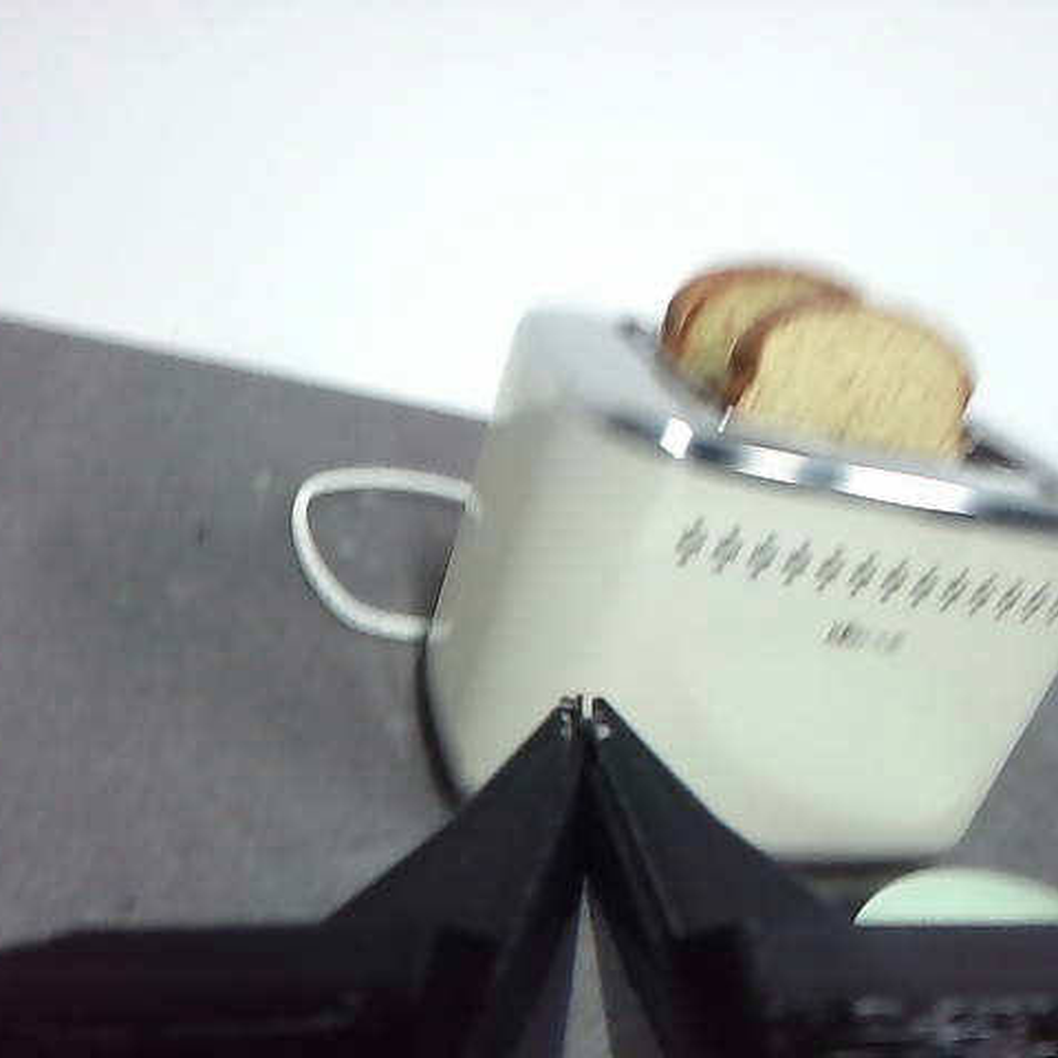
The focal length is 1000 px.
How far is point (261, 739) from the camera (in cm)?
41.4
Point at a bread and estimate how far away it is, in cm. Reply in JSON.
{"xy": [854, 373], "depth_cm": 37.2}
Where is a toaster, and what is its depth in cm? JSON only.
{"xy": [827, 627], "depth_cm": 35.5}
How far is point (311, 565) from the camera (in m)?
0.551
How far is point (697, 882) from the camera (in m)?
0.085
